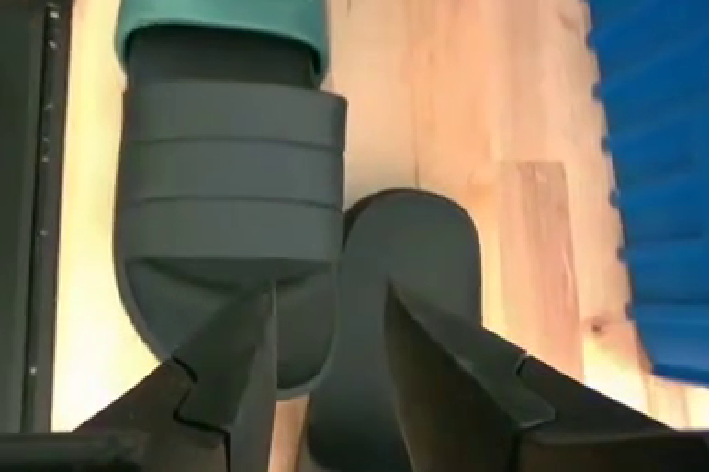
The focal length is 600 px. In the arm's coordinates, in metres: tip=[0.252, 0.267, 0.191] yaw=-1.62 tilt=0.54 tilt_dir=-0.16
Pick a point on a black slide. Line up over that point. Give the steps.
Black slide: at (410, 245)
Going straight down, the gripper lands at: (294, 306)
Offset right in the image: about 0.059 m
Offset up in the image: about 0.029 m
Image right, in the arm's axes = (cos(yaw), sin(yaw)) = (cos(-1.62), sin(-1.62)) = (-0.049, -0.999)
Image up, in the arm's axes = (-sin(yaw), cos(yaw)) = (0.999, -0.049)
Move = offset right * image right + offset up * image up = 0.059 * (-0.049, -0.999) + 0.029 * (0.999, -0.049) = (0.026, -0.060) m
New position = tip + move = (0.252, 0.267) + (0.026, -0.060) = (0.278, 0.207) m
Distance to move = sqrt(0.026^2 + (-0.060)^2) = 0.065 m
Lined up already (within 0.02 m)? 0.065 >= 0.02, so no
